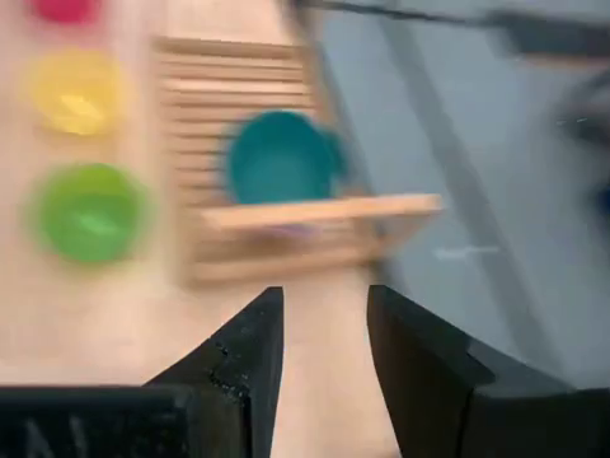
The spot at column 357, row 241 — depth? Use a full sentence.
From the viewpoint of this photo, the spot at column 357, row 241 is 57.2 cm away.
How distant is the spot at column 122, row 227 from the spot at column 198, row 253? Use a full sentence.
The direct distance between the spot at column 198, row 253 and the spot at column 122, row 227 works out to 9.6 cm.
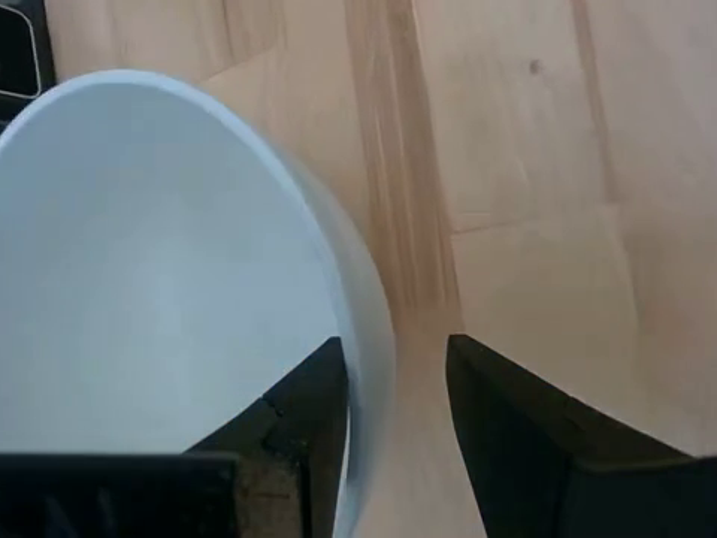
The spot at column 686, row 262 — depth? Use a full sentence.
From the viewpoint of this photo, the spot at column 686, row 262 is 12.5 cm away.
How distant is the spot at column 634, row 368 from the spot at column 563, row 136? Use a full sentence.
The direct distance between the spot at column 563, row 136 and the spot at column 634, row 368 works out to 6.6 cm.
